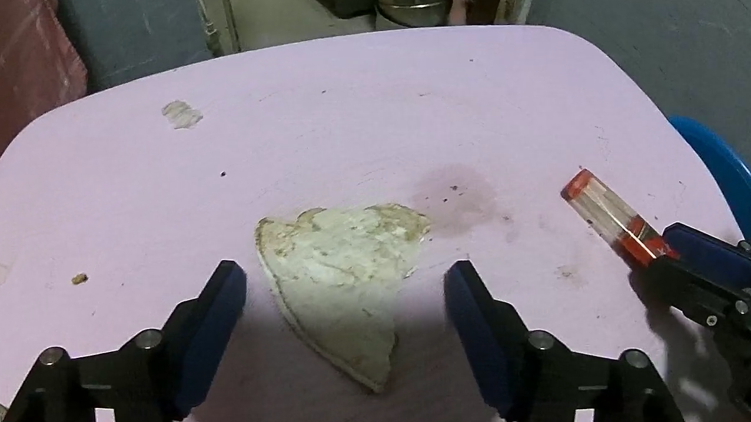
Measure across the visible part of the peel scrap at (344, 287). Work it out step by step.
True span ≈ 4.6 cm
Edge pixels: (264, 266), (395, 301)
Apparent span = sqrt((395 - 264)^2 + (301 - 266)^2) = 136 px
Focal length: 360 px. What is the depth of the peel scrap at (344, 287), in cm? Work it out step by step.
Depth = focal length * true span / apparent span = 360 * 4.6 / 136 = 12.2 cm
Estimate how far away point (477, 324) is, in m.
0.085
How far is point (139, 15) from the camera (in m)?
0.484
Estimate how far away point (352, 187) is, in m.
0.141
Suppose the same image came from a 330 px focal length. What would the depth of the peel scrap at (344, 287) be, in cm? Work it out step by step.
Depth = focal length * true span / apparent span = 330 * 4.6 / 136 = 11.2 cm
